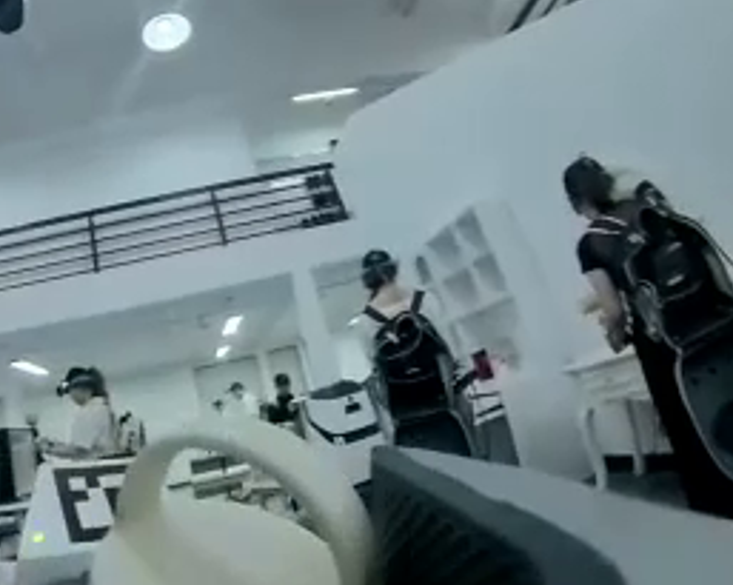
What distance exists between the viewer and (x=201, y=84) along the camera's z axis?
5.549 meters

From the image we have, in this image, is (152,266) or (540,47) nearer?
(540,47)

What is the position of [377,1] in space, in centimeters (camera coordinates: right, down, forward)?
(47.2, -425.4, 586.9)

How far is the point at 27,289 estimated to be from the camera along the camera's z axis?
3.575m

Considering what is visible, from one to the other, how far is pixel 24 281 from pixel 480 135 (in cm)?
469.4

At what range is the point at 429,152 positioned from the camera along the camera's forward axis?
3.574 m

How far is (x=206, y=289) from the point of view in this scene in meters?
4.274

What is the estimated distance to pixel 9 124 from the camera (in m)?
4.244

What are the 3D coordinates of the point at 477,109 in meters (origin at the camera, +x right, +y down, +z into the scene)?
(0.830, -1.223, 3.019)

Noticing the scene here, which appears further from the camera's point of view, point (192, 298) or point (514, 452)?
point (192, 298)

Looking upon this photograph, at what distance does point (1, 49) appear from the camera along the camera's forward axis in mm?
3327

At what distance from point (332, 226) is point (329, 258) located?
0.371 metres

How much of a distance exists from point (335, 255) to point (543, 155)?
2.564 meters

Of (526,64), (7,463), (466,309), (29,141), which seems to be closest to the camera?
(7,463)

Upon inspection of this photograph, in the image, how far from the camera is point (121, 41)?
4.281 m

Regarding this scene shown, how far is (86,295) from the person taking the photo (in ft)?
12.503

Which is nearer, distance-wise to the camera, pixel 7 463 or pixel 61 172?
pixel 7 463

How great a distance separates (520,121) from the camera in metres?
2.744

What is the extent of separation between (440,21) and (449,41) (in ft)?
1.211

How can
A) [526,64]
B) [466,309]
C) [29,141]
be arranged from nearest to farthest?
[526,64] → [466,309] → [29,141]

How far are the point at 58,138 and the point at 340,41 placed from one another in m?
4.550

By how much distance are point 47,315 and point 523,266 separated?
4313 millimetres

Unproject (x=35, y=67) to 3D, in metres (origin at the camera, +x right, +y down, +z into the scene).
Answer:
(-3.959, -2.906, 3.833)
